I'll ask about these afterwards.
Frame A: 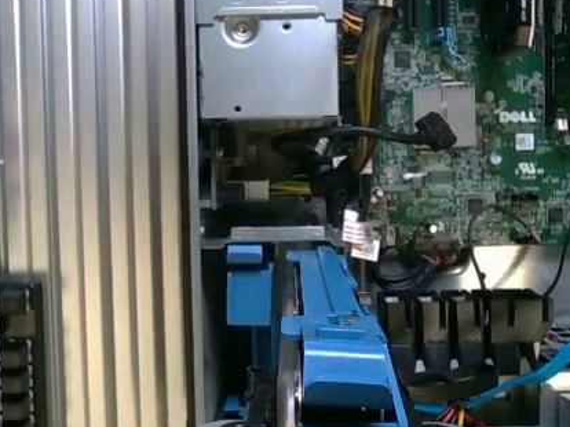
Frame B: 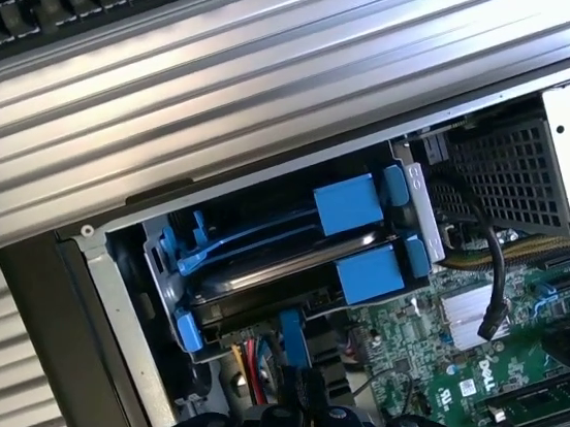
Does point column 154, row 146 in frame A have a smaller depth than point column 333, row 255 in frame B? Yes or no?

No

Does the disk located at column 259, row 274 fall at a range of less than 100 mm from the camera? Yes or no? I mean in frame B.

No

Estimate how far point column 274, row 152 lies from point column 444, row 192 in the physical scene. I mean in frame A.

~127 mm

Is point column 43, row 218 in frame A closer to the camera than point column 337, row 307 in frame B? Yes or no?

No

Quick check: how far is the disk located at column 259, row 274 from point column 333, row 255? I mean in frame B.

~34 mm

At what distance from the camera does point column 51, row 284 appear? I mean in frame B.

~156 mm

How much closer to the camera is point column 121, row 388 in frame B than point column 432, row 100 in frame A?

218 mm

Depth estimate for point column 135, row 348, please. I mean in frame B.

~161 mm

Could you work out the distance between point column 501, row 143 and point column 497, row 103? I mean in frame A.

~29 mm

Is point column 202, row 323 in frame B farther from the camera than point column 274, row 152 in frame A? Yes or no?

No

